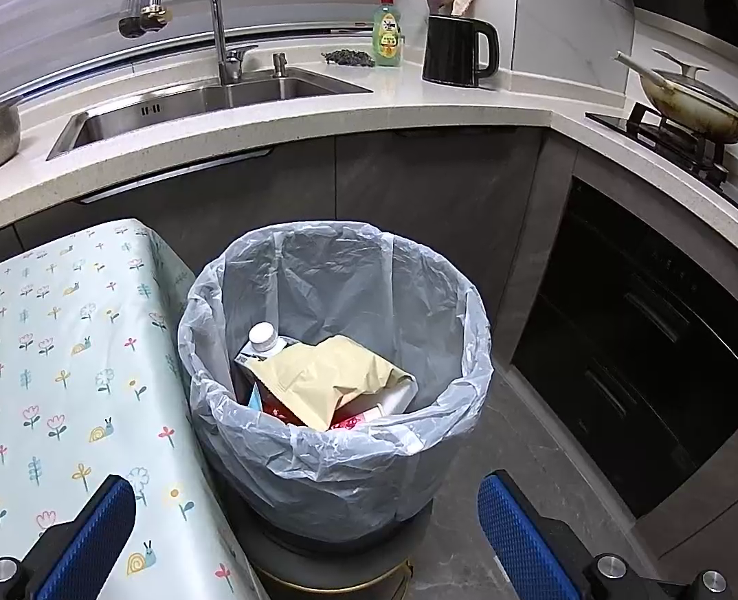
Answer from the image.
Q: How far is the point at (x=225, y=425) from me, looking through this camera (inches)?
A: I'd estimate 9.6 in.
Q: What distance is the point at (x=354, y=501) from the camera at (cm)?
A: Its depth is about 26.2 cm.
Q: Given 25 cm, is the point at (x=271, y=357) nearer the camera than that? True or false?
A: False.
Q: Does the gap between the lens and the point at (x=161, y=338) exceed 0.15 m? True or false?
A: True.
